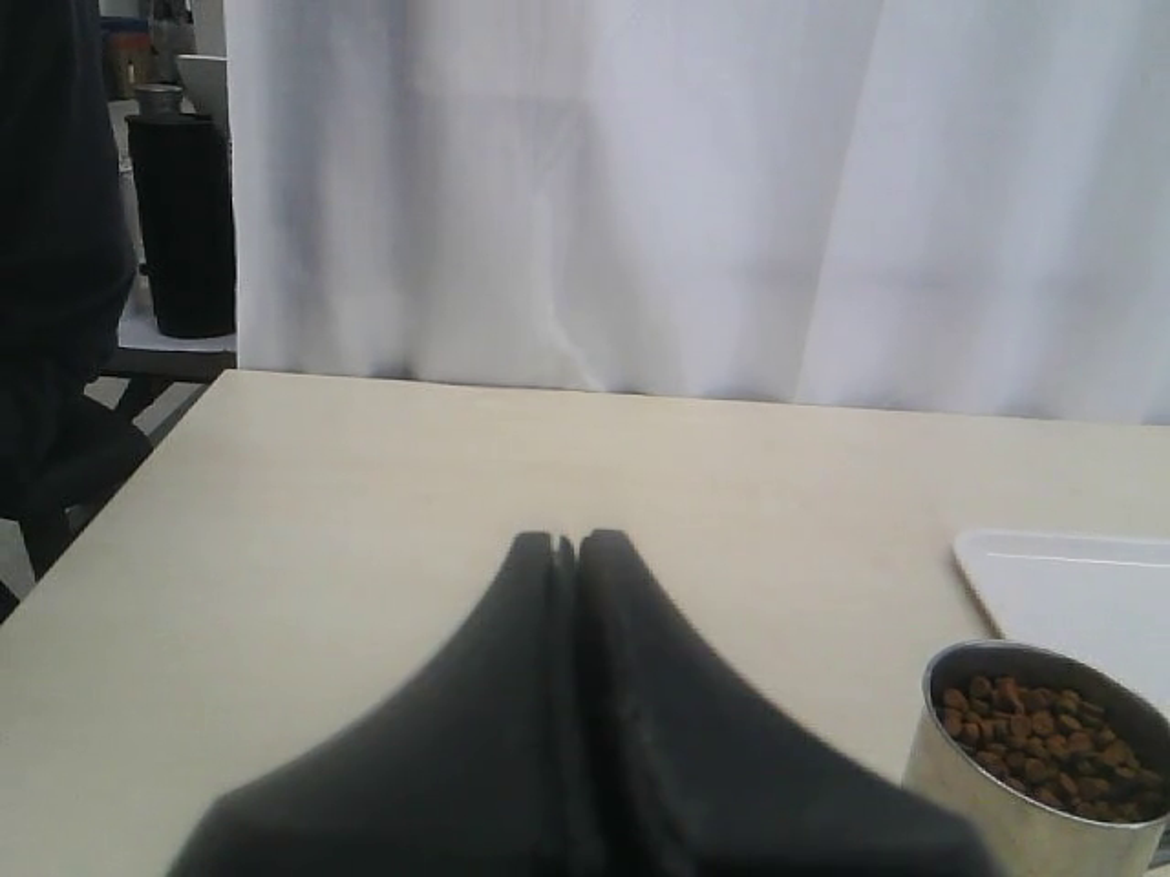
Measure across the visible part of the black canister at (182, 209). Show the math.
True span ≈ 20.0 cm
Endpoints: (175, 114), (193, 337)
Span in pixels = √((193 - 175)² + (337 - 114)²) = 224 px
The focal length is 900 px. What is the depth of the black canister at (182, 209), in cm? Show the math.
Depth = focal length × true span / span in pixels = 900 × 20.0 / 224 = 80.4 cm
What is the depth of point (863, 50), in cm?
58.5
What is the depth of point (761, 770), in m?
0.06
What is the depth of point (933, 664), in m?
0.33
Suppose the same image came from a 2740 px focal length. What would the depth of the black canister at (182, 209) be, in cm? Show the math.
Depth = focal length × true span / span in pixels = 2740 × 20.0 / 224 = 244.6 cm
